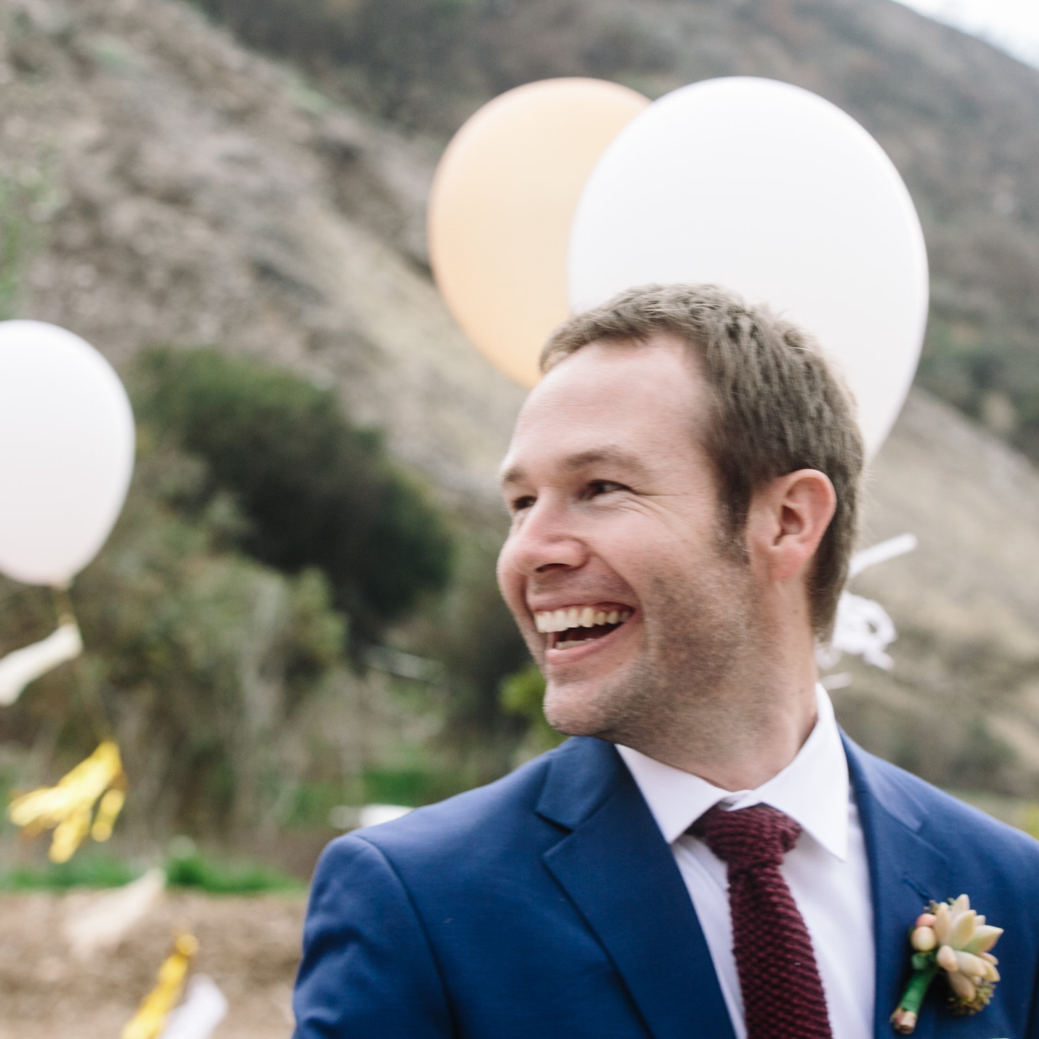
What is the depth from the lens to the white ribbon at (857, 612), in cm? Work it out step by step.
Edge pixels: (907, 533), (881, 668)
Physical span across the line of sight: about 29.7 cm
Span in the image = sqrt((907 - 881)^2 + (668 - 533)^2) = 137 px
Focal length: about 1280 px
Depth = focal length * physical span / span in the image = 1280 * 29.7 / 137 = 277.5 cm
